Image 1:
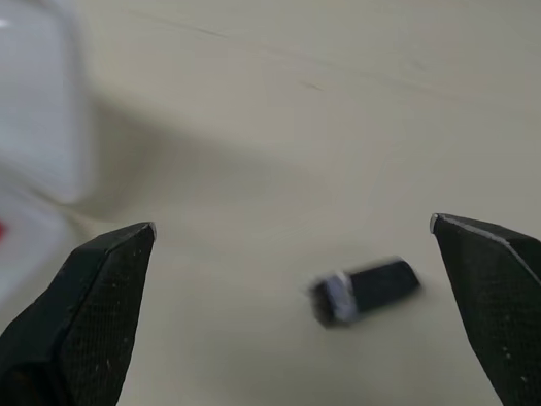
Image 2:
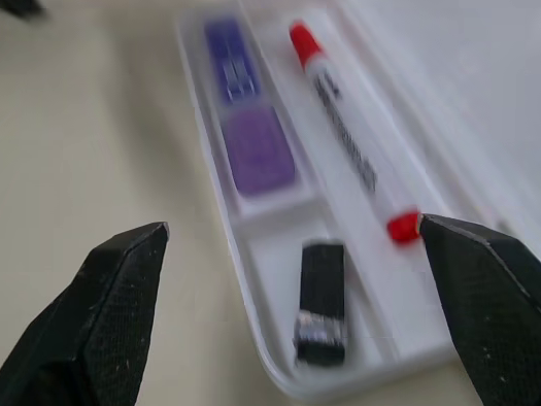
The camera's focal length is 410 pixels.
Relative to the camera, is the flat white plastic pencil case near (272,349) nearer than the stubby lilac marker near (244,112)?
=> yes
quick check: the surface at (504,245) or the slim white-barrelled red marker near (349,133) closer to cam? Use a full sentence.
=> Between the slim white-barrelled red marker near (349,133) and the surface at (504,245), the nearer to the camera turns out to be the surface at (504,245).
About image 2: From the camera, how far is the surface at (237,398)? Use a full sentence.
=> Judging by eye, the surface at (237,398) is 14.0 centimeters from the camera.
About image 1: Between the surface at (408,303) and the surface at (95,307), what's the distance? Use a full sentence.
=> The real-world distance between the surface at (408,303) and the surface at (95,307) is approximately 12.1 centimeters.
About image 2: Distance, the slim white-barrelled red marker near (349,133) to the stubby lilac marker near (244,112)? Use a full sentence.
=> The Euclidean distance from the slim white-barrelled red marker near (349,133) to the stubby lilac marker near (244,112) measures 5.3 centimeters.
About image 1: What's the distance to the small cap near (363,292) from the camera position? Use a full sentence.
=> The depth of the small cap near (363,292) is 14.4 centimeters.
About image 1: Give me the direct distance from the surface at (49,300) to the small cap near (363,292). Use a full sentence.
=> The vector from the surface at (49,300) to the small cap near (363,292) has a length of 10.7 centimeters.
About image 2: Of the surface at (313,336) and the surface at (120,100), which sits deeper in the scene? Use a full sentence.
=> Between the surface at (313,336) and the surface at (120,100), the one lying at greater depth is the surface at (120,100).
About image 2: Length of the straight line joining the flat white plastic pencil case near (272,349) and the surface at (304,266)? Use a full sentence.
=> Measured point to point, the flat white plastic pencil case near (272,349) and the surface at (304,266) are 3.2 centimeters apart.
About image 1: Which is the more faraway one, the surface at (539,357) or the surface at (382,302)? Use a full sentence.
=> Out of the surface at (539,357) and the surface at (382,302), the one further from the camera is the surface at (382,302).
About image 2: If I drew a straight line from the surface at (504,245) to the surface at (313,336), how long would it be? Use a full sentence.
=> The surface at (504,245) and the surface at (313,336) are 8.1 centimeters apart.
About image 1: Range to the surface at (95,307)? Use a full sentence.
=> The distance between the lens and the surface at (95,307) is 6.6 centimeters.
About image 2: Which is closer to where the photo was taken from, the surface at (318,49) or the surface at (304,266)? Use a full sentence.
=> Of the surface at (318,49) and the surface at (304,266), the shallower in depth is the surface at (304,266).
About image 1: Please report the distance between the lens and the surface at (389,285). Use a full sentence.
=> The surface at (389,285) sits 15.0 centimeters from the camera.
